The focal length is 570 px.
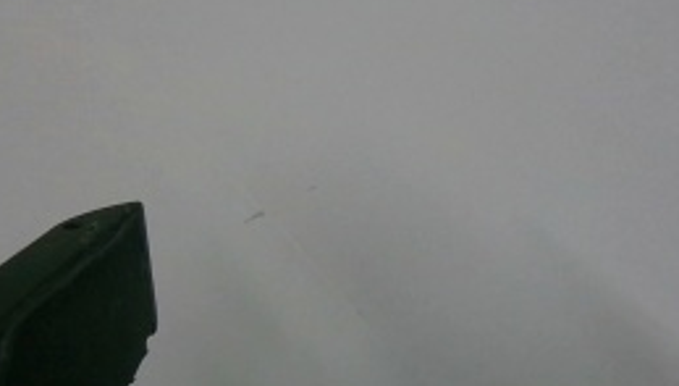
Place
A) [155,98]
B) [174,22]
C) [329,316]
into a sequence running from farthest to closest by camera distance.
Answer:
[174,22]
[155,98]
[329,316]

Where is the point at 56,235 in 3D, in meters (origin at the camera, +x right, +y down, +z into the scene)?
(-0.038, 0.006, 0.079)

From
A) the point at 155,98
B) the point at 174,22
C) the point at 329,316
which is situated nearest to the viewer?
the point at 329,316

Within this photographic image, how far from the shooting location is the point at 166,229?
6.55 inches

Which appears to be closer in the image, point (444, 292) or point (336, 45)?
point (444, 292)

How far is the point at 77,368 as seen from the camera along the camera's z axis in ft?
0.224

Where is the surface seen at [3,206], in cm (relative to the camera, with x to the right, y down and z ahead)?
(-9.6, 0.4, 17.0)

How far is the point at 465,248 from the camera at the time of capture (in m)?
0.164

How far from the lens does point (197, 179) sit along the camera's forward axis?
0.177 m

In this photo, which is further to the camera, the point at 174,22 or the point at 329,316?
the point at 174,22

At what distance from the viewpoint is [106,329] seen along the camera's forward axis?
0.074 metres

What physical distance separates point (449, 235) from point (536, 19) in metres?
0.115

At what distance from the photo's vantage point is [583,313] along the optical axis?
0.499 feet

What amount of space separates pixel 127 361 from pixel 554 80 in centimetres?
18.1

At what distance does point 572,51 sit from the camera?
0.714ft

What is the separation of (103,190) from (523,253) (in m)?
0.125

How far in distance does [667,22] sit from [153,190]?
21.5cm

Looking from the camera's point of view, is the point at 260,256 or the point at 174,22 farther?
the point at 174,22

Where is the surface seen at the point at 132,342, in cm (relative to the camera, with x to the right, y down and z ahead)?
(-2.8, 2.1, 8.0)

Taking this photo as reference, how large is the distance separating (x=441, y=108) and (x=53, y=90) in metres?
0.132

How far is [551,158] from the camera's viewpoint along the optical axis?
0.185 meters

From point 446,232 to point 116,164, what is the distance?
0.339ft

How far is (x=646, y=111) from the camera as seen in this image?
19.9cm
